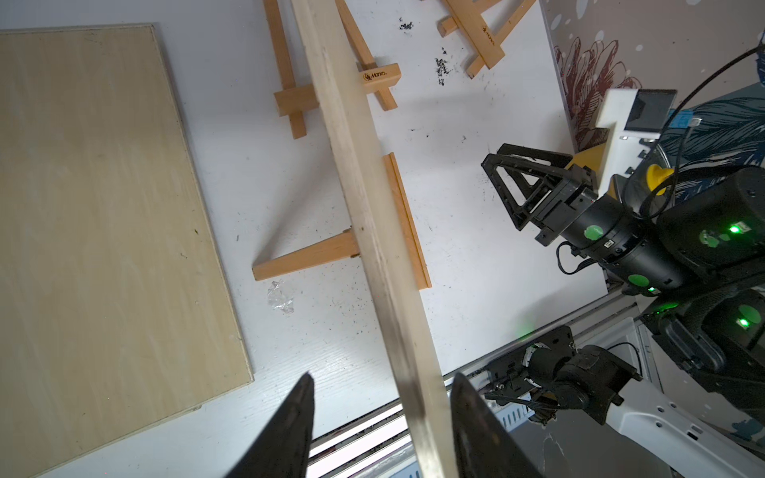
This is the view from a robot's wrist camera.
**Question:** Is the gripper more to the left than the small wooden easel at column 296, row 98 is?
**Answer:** No

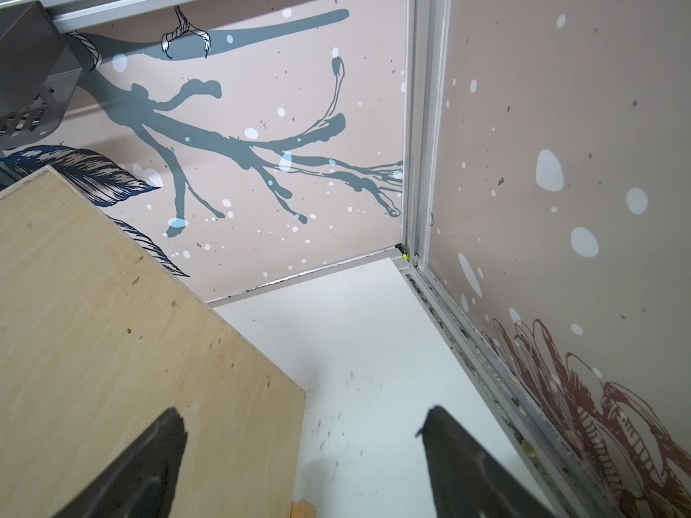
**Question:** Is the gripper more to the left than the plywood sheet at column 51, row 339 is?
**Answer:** No

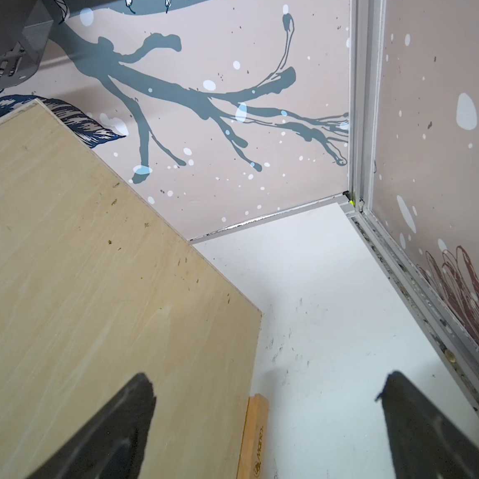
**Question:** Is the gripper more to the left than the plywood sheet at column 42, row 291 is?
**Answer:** No

